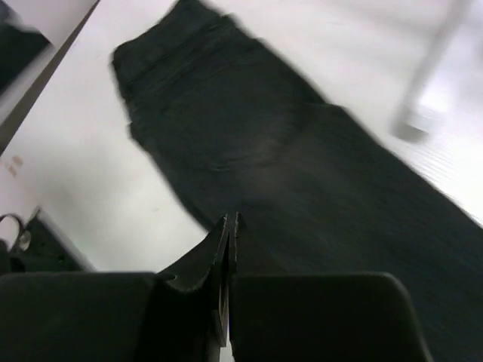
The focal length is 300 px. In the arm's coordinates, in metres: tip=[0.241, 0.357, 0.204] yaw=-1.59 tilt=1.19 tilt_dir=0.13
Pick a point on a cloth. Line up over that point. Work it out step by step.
Cloth: pixel (249, 128)
Where the gripper would land: (290, 244)
Offset right in the image ≈ -0.042 m
Offset up in the image ≈ 0.131 m
Image right, in the arm's axes = (cos(yaw), sin(yaw)) = (cos(-1.59), sin(-1.59)) = (-0.019, -1.000)
Image up, in the arm's axes = (-sin(yaw), cos(yaw)) = (1.000, -0.019)
Move = offset right · image right + offset up · image up = -0.042 · (-0.019, -1.000) + 0.131 · (1.000, -0.019) = (0.132, 0.040) m
Target = tip + move = (0.241, 0.357) + (0.132, 0.040) = (0.373, 0.397) m
Length of the move = √(0.132² + 0.040²) = 0.138 m
Lined up before moving (within 0.02 m)? 0.138 ≥ 0.02, so no
